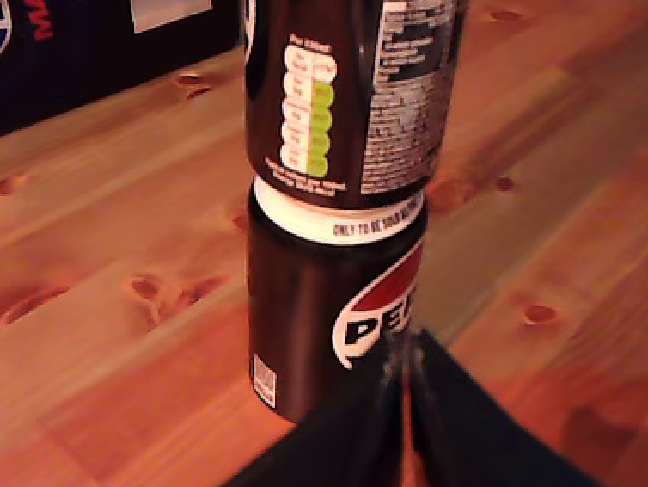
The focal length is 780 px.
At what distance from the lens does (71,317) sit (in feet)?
1.19

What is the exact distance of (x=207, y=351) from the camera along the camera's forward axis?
350 millimetres

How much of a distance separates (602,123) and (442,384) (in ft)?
1.51

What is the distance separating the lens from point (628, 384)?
0.35 meters

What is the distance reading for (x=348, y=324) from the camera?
27.4 cm

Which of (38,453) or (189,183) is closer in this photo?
(38,453)

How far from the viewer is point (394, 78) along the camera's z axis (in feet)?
0.68

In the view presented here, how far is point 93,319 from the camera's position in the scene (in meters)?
0.36

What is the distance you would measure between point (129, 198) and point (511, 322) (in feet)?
0.69

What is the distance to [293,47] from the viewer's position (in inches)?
8.08

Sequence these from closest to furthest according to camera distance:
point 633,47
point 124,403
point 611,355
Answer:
1. point 124,403
2. point 611,355
3. point 633,47

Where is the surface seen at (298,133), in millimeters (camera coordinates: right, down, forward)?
(-7, -32, 222)

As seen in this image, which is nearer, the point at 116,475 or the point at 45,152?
the point at 116,475

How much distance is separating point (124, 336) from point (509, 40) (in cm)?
38.4

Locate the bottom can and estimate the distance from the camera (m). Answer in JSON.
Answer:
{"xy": [334, 332], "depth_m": 0.277}

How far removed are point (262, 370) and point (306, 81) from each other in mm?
138

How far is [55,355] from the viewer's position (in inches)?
13.61

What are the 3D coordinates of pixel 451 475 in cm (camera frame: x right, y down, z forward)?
(1.2, 2.2, 7.5)
